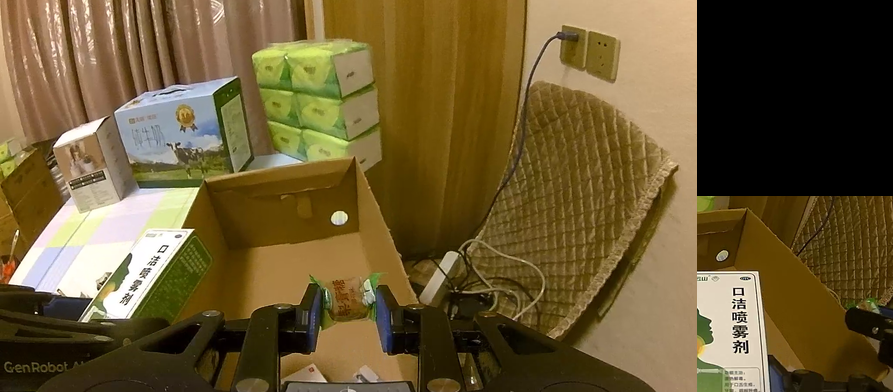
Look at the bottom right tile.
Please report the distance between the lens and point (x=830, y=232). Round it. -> 84 centimeters
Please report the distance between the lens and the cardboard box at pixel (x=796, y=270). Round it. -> 36 centimeters
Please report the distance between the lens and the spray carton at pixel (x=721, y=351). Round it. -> 13 centimeters
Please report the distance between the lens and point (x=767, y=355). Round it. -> 14 centimeters
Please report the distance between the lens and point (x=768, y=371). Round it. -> 13 centimeters
